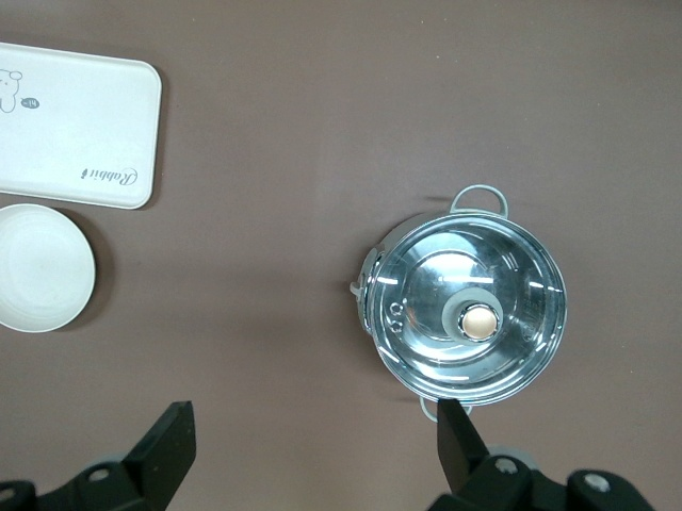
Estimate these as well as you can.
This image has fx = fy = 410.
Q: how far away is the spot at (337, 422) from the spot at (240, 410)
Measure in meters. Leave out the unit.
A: 0.157
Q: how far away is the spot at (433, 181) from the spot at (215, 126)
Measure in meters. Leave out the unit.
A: 0.338
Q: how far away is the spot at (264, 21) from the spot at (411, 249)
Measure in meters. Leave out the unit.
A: 0.401
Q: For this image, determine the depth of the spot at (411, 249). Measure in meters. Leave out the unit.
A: 0.546
